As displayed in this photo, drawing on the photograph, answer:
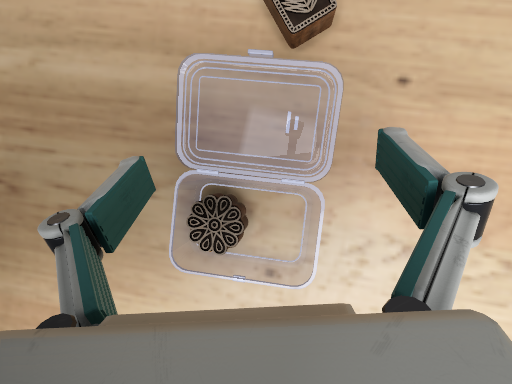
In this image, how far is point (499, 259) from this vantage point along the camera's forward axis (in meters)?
0.253

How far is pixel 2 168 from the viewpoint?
30.0 cm

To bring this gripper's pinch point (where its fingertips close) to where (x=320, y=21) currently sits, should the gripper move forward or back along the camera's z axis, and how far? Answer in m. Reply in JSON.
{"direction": "forward", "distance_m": 0.066}

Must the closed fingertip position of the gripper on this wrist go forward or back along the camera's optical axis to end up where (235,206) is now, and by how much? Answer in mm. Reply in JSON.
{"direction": "forward", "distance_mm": 71}

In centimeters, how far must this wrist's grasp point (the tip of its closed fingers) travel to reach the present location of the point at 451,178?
9.5

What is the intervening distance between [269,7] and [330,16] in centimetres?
5.4

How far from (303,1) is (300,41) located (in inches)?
1.19

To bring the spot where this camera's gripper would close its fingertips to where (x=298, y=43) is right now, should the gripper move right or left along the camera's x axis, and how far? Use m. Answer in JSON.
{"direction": "right", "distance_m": 0.035}

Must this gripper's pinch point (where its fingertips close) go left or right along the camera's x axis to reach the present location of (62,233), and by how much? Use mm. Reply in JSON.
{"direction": "left", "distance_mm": 80}

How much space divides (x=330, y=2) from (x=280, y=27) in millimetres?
45

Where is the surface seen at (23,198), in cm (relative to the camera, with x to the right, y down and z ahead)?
(-23.6, 0.7, 29.9)

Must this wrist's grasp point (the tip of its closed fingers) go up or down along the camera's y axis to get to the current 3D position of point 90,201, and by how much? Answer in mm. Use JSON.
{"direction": "down", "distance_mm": 21}

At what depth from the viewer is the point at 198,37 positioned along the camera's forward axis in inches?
10.68

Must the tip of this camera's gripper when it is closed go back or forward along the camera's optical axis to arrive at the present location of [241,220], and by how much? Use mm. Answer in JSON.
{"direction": "forward", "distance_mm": 72}

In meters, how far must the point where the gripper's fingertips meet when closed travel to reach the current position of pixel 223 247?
0.101

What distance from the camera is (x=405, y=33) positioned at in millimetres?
252

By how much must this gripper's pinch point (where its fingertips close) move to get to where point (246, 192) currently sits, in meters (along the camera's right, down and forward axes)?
(-0.010, 0.017, 0.102)

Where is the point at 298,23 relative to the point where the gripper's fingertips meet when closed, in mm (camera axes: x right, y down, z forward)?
(32, -118, 63)

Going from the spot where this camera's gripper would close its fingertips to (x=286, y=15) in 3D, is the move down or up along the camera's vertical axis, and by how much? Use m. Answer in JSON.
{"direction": "up", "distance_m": 0.123}

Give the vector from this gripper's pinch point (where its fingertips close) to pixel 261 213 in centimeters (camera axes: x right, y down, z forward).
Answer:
(0.4, 3.6, 10.2)
